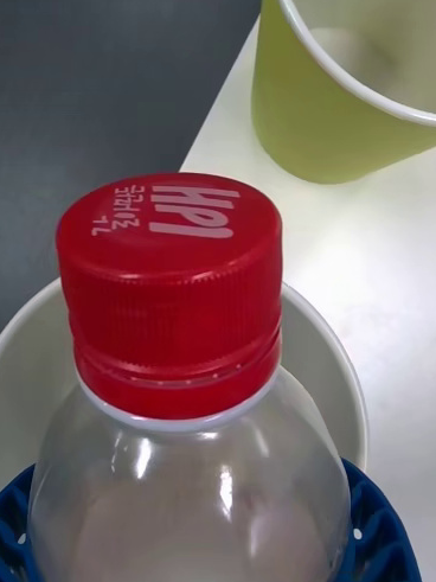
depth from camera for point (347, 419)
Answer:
25.1 centimeters.
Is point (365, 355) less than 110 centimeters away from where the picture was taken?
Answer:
Yes.
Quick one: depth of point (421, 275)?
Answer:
That's 48.5 centimeters.
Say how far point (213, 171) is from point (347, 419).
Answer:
Around 30.1 centimeters.
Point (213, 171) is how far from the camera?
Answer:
Roughly 47.3 centimeters from the viewpoint.
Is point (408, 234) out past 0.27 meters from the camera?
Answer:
Yes.
